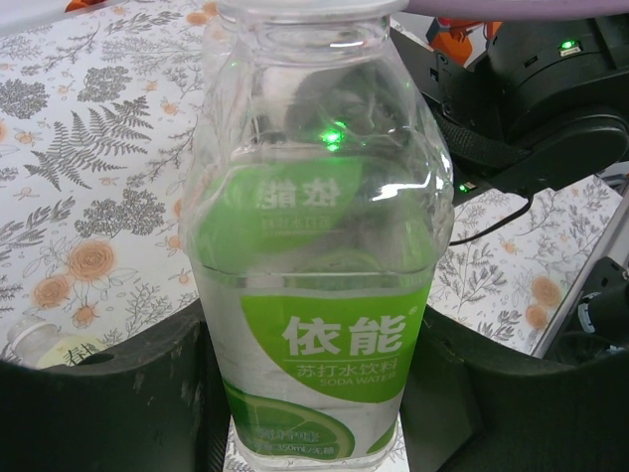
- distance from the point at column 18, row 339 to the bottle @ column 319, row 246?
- I get 0.32 m.
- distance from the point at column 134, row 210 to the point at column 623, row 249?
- I get 0.63 m.
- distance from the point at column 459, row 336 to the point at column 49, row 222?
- I get 0.41 m.
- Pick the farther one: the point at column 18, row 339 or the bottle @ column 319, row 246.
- The point at column 18, row 339 is further away.
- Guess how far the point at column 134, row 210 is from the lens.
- Somewhere near 0.40 m.
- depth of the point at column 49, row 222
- Estimated at 0.38 m.
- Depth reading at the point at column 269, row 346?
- 0.09 m, roughly.
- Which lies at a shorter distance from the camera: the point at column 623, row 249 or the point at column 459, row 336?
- The point at column 459, row 336, by the look of it.
